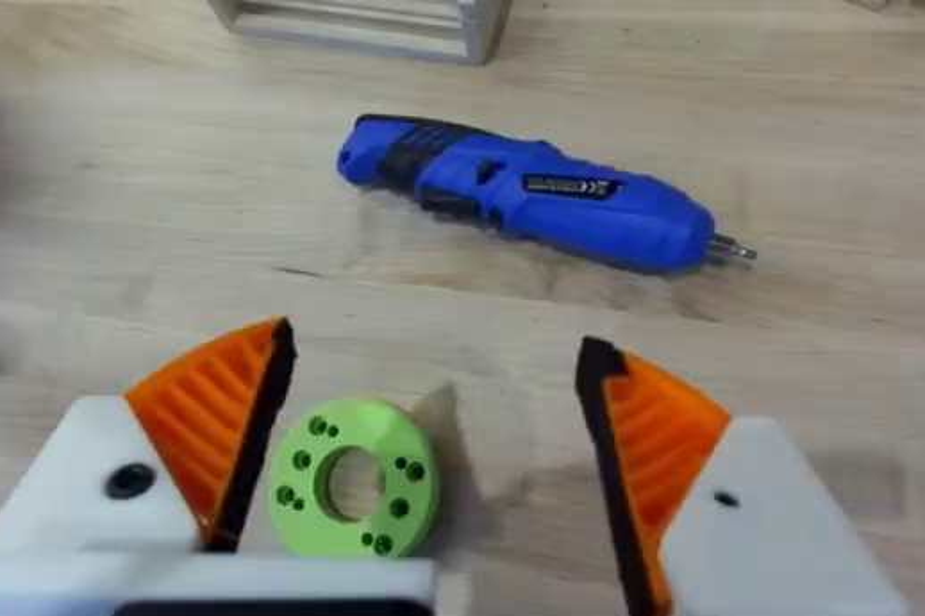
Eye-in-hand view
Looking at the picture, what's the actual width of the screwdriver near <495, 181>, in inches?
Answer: 1.8 in
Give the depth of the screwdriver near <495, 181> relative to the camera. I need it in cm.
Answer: 33.9 cm
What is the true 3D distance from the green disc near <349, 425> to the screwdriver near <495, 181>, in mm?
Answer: 147 mm
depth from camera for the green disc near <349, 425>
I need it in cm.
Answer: 33.7 cm
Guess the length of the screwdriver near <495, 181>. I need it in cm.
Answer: 22.7 cm
